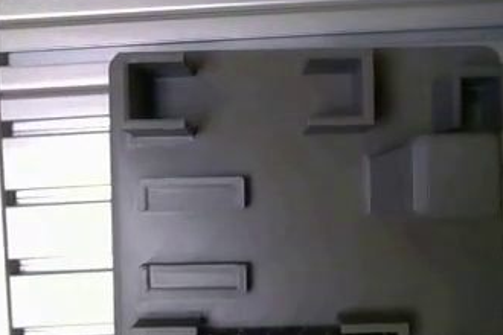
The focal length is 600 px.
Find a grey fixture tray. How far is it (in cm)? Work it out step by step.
Pixel: (307, 212)
Endpoints: (114, 242), (502, 235)
Apparent span = √((502 - 114)² + (242 - 235)²) = 388 px
Physical span ≈ 21.5 cm
Depth = focal length × physical span / apparent span = 600 × 21.5 / 388 = 33.2 cm
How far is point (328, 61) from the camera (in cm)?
30.5
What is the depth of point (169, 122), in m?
0.296
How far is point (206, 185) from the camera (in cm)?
32.4
